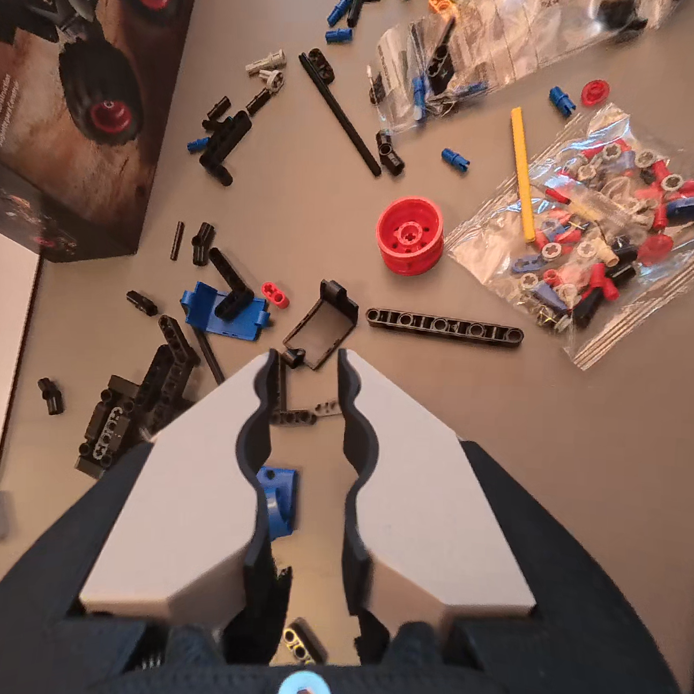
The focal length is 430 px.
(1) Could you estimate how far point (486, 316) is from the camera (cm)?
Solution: 21.2
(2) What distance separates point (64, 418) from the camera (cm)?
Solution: 24.8
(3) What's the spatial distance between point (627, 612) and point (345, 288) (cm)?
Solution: 18.8
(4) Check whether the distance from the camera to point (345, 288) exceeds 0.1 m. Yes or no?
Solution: Yes.
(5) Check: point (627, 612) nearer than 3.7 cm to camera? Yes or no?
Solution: No.
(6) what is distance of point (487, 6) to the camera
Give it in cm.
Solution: 25.3
